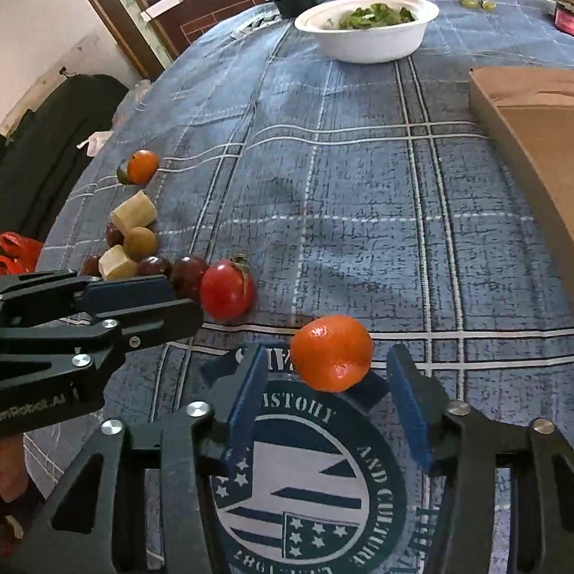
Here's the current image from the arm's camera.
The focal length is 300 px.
**To help a person at the camera spot the orange fruit @ x=332, y=348, should I tell them it's left or right of the red tomato @ x=228, y=286? Answer in JSON.**
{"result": "right"}

**If the red tomato @ x=228, y=286 were shoved sideways into the orange fruit @ x=332, y=348, which side of the red tomato @ x=228, y=286 would take the hit, left or right, as the camera sees it? Answer in JSON.**
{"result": "right"}

